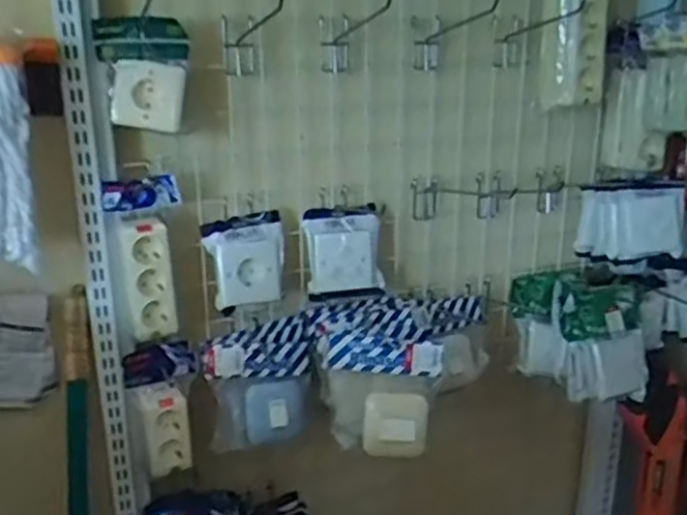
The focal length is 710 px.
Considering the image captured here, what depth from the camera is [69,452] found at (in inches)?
39.43

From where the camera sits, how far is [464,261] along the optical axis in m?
1.207

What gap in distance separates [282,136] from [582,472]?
95.1cm

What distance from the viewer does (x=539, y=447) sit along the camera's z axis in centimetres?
139.9

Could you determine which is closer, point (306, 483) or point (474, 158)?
point (474, 158)

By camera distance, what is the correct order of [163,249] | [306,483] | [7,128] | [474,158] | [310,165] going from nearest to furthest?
[7,128]
[163,249]
[310,165]
[474,158]
[306,483]

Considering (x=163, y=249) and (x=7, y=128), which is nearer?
(x=7, y=128)

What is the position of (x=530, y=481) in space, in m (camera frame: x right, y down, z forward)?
(0.381, 0.456, 1.441)

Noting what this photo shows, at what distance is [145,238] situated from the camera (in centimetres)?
91.9

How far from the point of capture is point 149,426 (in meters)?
0.950

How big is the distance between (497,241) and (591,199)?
186 mm

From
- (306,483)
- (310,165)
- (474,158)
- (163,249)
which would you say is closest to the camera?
(163,249)

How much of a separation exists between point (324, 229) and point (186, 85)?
0.940 feet

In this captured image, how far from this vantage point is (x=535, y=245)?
126.8 centimetres

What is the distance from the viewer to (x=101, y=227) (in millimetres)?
906

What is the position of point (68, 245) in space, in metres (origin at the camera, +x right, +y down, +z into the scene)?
(-0.375, -0.016, 0.965)

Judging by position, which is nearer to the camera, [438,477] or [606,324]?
[606,324]

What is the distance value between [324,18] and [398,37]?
128 mm

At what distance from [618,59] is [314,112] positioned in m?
0.555

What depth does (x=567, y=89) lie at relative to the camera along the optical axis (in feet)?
3.709

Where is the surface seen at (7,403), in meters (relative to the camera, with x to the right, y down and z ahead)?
(-0.466, 0.202, 0.981)

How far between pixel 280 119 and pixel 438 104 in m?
0.265

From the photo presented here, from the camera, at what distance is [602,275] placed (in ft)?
4.260
